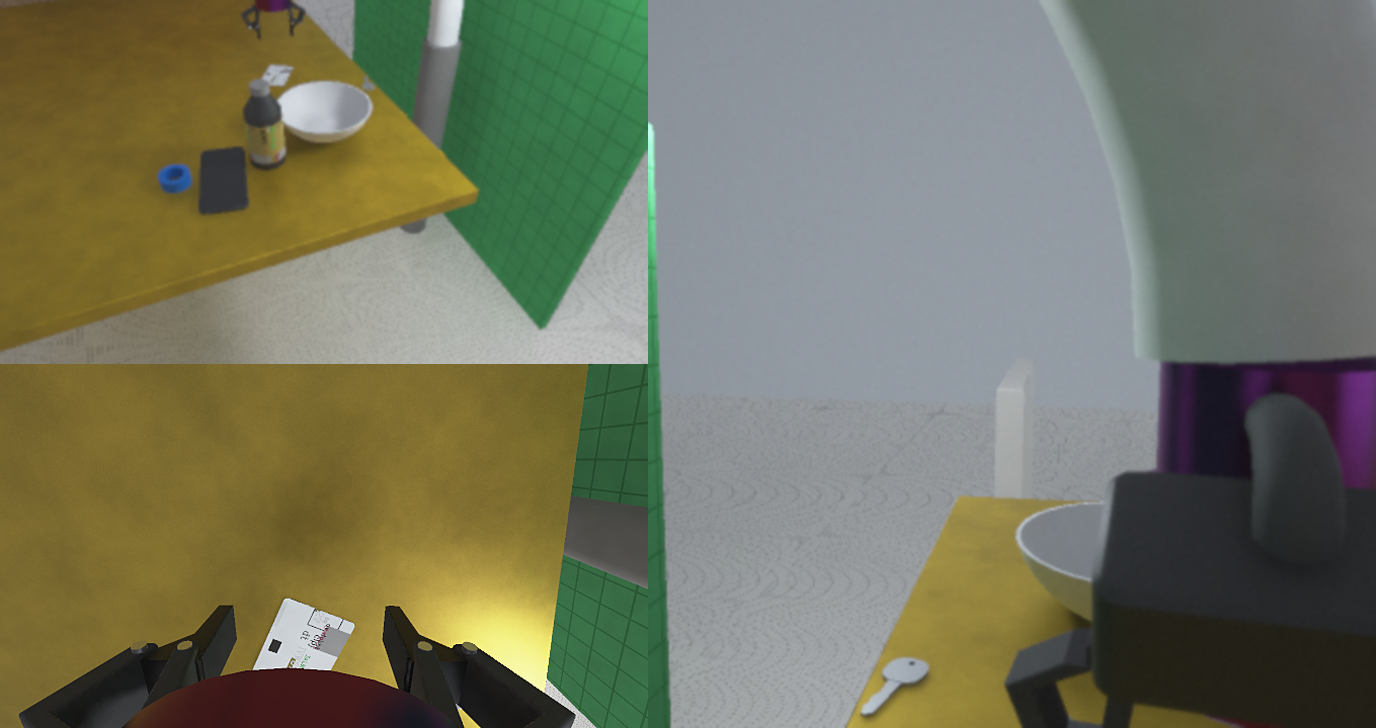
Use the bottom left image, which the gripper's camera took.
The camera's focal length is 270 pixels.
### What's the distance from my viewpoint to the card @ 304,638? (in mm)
Approximately 194 millimetres.

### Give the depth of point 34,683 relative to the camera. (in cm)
Approximately 20.8 centimetres.

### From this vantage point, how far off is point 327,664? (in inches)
Approximately 7.9 inches.

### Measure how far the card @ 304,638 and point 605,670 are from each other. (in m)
Approximately 0.689 metres.

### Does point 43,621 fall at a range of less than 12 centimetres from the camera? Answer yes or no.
No.

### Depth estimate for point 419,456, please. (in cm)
Approximately 15.5 centimetres.

